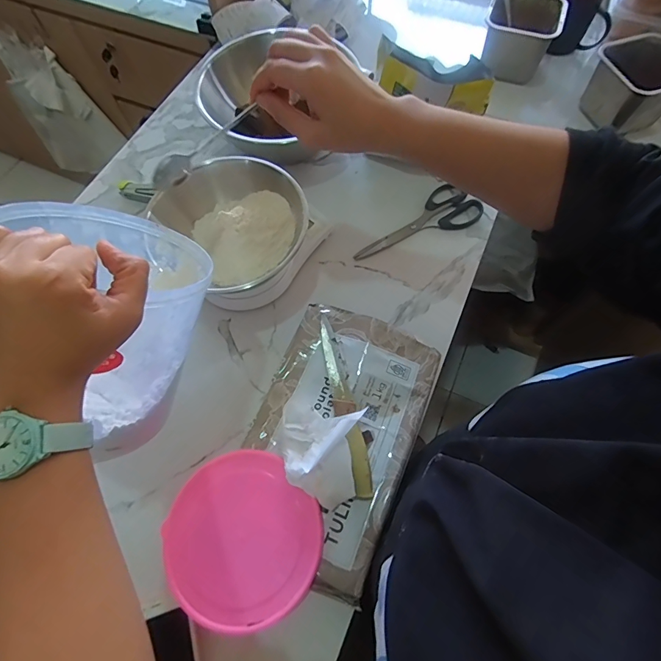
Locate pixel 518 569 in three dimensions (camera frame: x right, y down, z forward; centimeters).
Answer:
(7.8, 9.9, 17.5)

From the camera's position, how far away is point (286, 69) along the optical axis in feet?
1.03

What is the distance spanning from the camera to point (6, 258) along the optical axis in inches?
8.56

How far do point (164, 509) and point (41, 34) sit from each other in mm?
1161

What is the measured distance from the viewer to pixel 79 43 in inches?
37.20

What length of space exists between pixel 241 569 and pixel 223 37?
83.8cm

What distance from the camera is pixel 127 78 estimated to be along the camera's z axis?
3.195 ft

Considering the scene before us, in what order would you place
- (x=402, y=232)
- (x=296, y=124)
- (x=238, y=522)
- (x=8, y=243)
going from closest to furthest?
(x=8, y=243) < (x=296, y=124) < (x=238, y=522) < (x=402, y=232)

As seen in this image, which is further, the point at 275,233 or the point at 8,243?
the point at 275,233

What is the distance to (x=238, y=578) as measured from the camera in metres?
0.42

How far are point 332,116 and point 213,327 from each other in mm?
316

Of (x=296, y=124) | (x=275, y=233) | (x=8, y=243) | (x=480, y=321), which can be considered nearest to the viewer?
(x=8, y=243)

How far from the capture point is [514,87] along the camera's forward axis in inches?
26.97

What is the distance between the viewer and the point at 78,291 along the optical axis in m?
0.22

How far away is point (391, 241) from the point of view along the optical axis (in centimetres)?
58.6

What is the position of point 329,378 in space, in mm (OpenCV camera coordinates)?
(-1, 57, 492)

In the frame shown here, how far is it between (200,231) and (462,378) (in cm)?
102.3

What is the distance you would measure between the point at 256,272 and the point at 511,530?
0.41 metres

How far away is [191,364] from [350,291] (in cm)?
23.0

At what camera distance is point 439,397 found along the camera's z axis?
50.88 inches

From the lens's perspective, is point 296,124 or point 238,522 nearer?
point 296,124

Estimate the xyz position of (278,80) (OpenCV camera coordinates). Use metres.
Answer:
(-0.042, -0.202, 0.324)

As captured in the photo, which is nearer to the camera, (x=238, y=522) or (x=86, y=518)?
(x=86, y=518)
